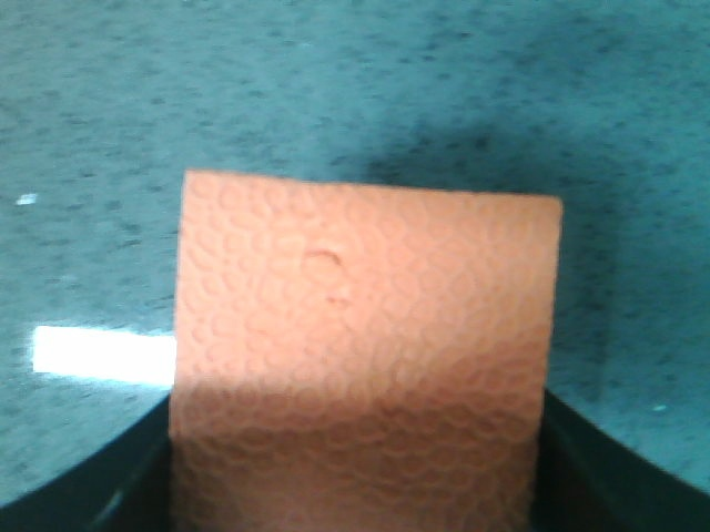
The camera depth at the spot at (330, 454) is 83 mm.
Between the spot at (697, 457) and the spot at (395, 469), the nearer to the camera turns out to be the spot at (395, 469).
The depth of the spot at (617, 436) is 196 mm.
The direct distance between the spot at (617, 436) and the spot at (327, 469) works out to 153 mm.
